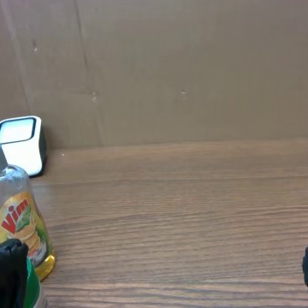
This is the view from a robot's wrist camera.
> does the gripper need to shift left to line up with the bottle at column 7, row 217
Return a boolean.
true
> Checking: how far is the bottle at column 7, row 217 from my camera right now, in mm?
265 millimeters
